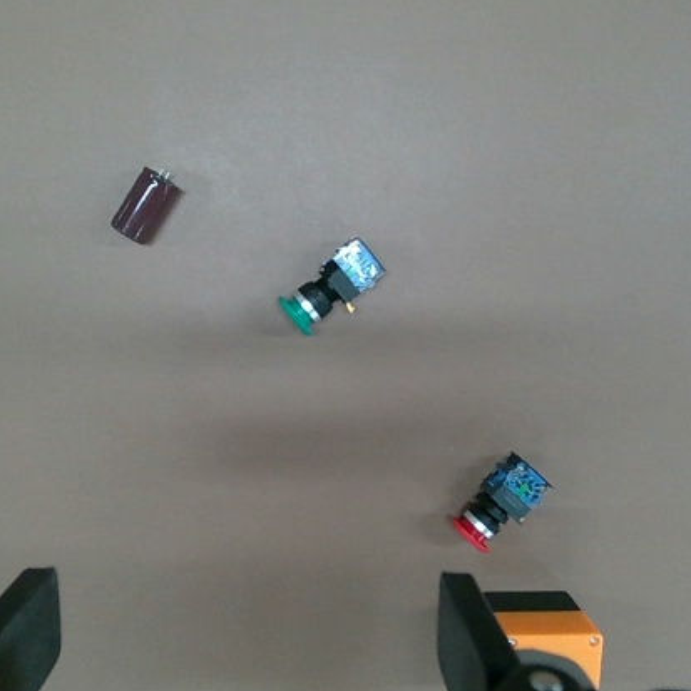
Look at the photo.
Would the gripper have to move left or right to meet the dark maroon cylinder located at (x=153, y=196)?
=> left
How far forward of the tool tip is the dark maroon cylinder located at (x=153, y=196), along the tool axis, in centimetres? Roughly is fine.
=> 33 centimetres
